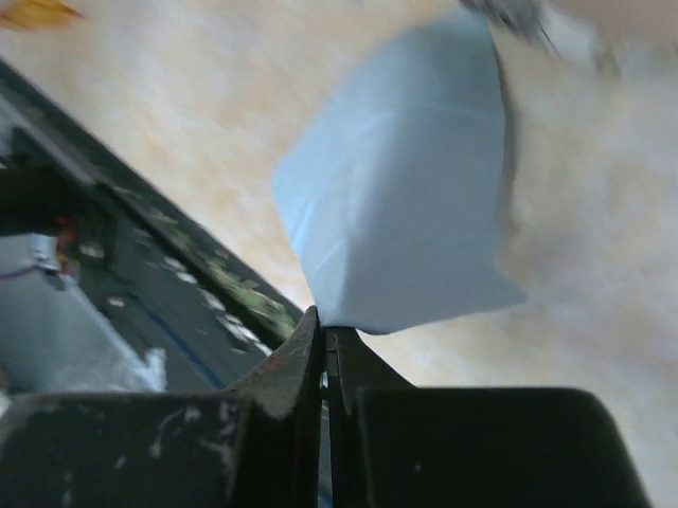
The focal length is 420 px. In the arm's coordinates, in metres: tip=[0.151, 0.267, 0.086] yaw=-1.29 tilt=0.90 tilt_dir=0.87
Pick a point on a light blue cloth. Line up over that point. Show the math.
Light blue cloth: pixel (385, 191)
Going straight down, the gripper lands at: (412, 279)
Gap right in the image ~ 0.009 m (as if seen from straight overhead; perspective puts the point's pixel left of the landing spot)
Gap up in the image ~ 0.043 m
Image right, in the arm's axes = (cos(yaw), sin(yaw)) = (cos(-1.29), sin(-1.29)) = (0.277, -0.961)
Image up, in the arm's axes = (-sin(yaw), cos(yaw)) = (0.961, 0.277)
Move = gap right * image right + gap up * image up = 0.009 * (0.277, -0.961) + 0.043 * (0.961, 0.277) = (0.044, 0.003) m
New position = tip + move = (0.151, 0.267) + (0.044, 0.003) = (0.195, 0.270) m
Distance to move = sqrt(0.044**2 + 0.003**2) = 0.044 m
Lined up before the move (within 0.02 m)? 0.044 >= 0.02, so no
